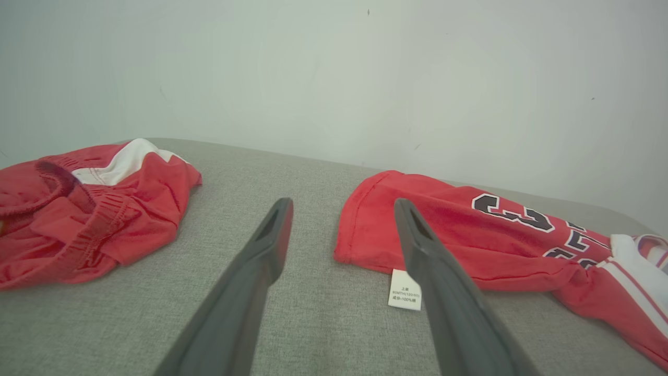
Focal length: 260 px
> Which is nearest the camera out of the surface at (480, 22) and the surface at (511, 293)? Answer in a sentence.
Between the surface at (480, 22) and the surface at (511, 293), the one closer to the camera is the surface at (511, 293).
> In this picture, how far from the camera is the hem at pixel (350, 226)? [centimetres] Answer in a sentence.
The distance from the camera to the hem at pixel (350, 226) is 25.5cm.
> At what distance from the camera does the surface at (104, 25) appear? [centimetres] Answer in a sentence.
The picture puts the surface at (104, 25) at a depth of 47.8cm.
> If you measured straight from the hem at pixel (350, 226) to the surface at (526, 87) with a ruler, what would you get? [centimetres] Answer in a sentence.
The surface at (526, 87) lies at a distance from the hem at pixel (350, 226) of about 59.0cm.
